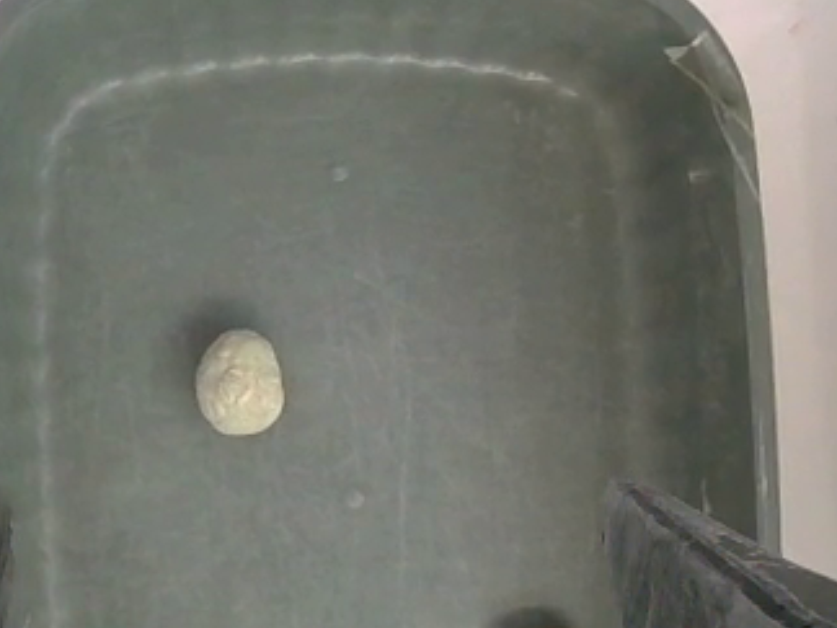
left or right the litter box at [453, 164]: right
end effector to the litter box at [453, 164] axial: 22 centimeters
